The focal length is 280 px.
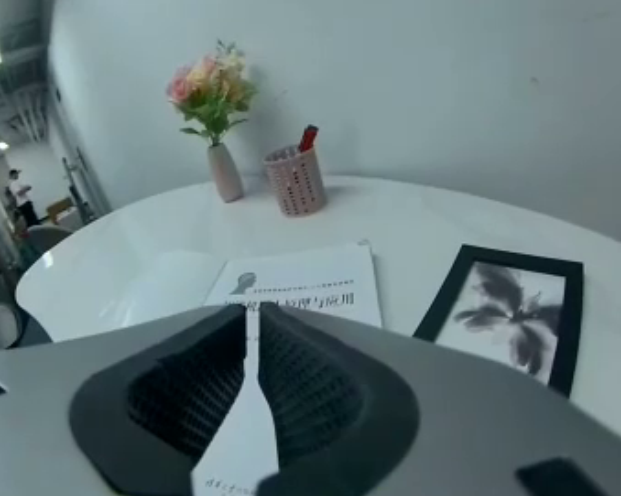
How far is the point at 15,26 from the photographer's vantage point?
4.022 feet

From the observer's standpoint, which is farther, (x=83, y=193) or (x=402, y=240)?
(x=83, y=193)

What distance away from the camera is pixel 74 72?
1.240m

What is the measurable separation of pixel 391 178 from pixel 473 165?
139mm

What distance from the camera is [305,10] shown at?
361 millimetres

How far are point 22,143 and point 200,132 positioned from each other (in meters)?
4.120

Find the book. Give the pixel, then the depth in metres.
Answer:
[305, 284], 0.286 metres

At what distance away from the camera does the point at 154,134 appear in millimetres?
901

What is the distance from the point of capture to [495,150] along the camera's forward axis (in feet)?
1.181

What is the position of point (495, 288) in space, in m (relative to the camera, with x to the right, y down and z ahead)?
(0.156, 0.040, 0.229)

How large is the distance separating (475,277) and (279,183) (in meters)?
0.305

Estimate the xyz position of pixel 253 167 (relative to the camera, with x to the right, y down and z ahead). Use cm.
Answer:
(-14.1, -20.2, 67.6)

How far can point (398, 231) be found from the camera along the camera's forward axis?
34.8 cm

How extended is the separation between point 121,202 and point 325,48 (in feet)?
6.710

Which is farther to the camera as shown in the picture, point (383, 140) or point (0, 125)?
point (0, 125)

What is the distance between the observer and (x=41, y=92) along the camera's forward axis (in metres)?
2.239

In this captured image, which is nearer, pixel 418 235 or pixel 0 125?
pixel 418 235

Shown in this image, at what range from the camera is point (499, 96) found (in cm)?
31.2
